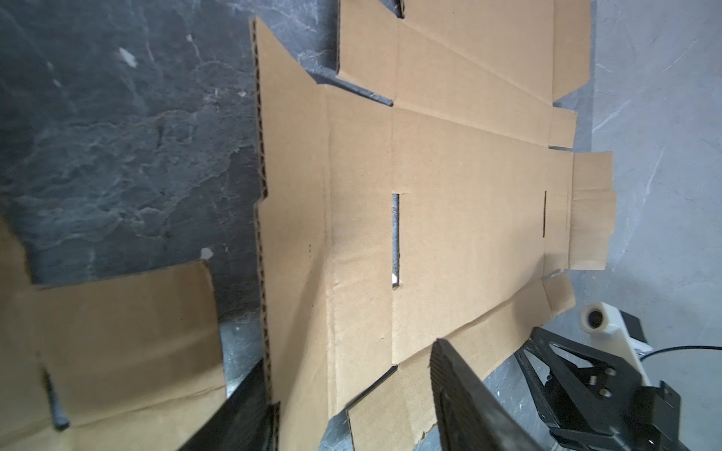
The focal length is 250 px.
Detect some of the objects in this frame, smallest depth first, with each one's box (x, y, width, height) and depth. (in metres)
1. flattened brown cardboard box: [0, 221, 225, 230]; 0.092 m
2. flattened brown cardboard box: [252, 0, 364, 450]; 0.196 m

